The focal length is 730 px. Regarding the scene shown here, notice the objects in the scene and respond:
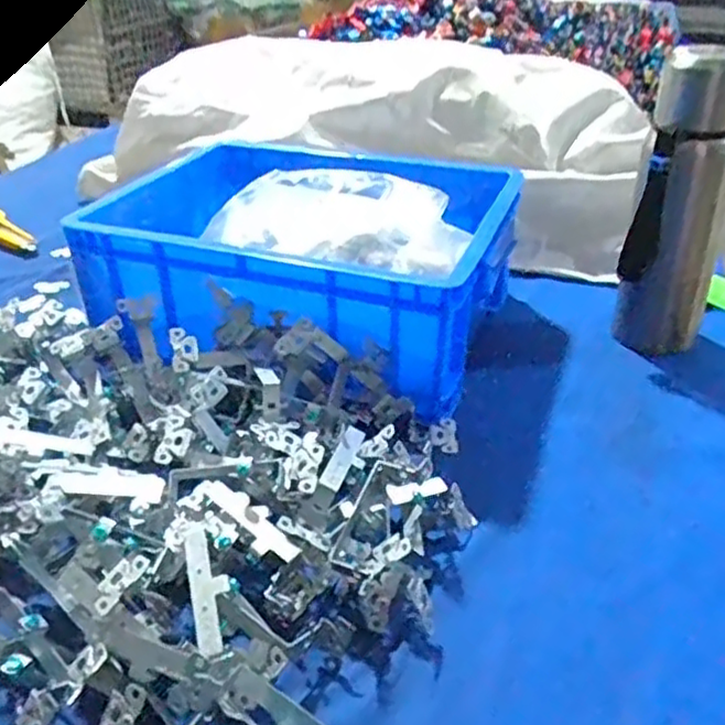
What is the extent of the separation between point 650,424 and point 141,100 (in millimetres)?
705

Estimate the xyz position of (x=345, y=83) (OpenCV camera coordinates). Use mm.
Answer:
(-21, -337, 877)

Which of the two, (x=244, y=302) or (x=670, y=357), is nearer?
(x=244, y=302)

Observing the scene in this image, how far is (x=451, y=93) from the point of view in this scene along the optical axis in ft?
2.68

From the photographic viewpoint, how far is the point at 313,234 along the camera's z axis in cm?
64.1

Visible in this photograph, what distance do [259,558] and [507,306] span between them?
1.287 ft

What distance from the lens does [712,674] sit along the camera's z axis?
1.288 feet

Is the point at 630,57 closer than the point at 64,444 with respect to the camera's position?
No

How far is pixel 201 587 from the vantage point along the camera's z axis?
385 millimetres

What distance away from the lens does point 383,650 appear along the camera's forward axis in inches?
15.82

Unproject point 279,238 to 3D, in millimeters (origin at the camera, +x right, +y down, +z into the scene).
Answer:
(-73, -109, 638)

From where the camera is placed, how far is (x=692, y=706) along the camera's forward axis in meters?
0.38

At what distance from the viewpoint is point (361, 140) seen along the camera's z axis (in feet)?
2.78

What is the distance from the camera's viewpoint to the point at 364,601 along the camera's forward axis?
0.42m

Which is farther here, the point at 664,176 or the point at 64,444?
the point at 664,176

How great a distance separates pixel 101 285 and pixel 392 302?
0.26m

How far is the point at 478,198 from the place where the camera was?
2.335 feet

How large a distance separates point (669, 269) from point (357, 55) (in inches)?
18.67

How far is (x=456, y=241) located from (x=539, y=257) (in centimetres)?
20.8

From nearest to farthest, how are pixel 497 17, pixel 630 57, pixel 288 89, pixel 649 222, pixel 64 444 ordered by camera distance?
pixel 64 444
pixel 649 222
pixel 288 89
pixel 497 17
pixel 630 57

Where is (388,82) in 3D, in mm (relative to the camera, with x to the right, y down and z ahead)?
(30, -329, 853)

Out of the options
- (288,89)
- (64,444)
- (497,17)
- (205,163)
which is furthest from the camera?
(497,17)
